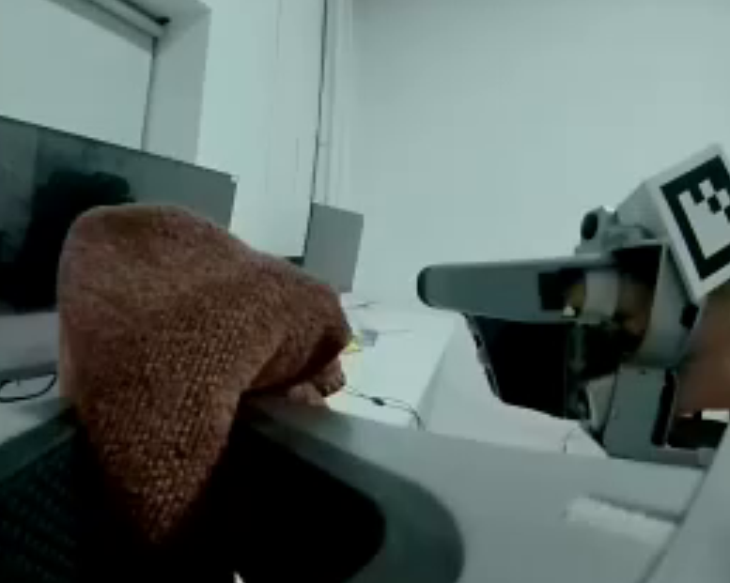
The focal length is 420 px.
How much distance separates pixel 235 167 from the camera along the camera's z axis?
1.36 m

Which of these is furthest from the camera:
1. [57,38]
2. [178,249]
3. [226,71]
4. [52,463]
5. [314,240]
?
[314,240]

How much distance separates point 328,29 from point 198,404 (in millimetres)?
2479

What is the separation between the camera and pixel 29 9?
63.1cm

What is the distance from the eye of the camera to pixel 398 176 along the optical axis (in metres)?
2.40

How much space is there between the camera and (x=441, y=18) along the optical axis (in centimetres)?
228.0

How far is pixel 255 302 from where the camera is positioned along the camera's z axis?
100 mm

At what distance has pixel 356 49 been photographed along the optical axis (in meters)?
2.37

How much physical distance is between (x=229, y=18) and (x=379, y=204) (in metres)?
1.41

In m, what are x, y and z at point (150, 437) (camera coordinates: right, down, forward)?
(-0.042, 0.033, 0.084)

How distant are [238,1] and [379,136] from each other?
4.199 ft

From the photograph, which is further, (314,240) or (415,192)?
(415,192)

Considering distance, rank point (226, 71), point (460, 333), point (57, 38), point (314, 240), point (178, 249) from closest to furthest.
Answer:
1. point (178, 249)
2. point (57, 38)
3. point (226, 71)
4. point (314, 240)
5. point (460, 333)

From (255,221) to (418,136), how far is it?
1.21 meters

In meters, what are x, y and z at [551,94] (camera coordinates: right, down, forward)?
(1.044, -0.955, 2.241)

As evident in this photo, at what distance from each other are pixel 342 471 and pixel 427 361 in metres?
1.43

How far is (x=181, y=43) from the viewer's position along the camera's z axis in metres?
1.09

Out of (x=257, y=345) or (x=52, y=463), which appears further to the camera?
(x=257, y=345)

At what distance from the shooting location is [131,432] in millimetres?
82

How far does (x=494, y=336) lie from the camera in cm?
28.6

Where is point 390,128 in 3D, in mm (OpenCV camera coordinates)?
(182, -891, 2387)

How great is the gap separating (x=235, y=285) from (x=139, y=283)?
0.075 feet

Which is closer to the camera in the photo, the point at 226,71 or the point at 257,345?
the point at 257,345
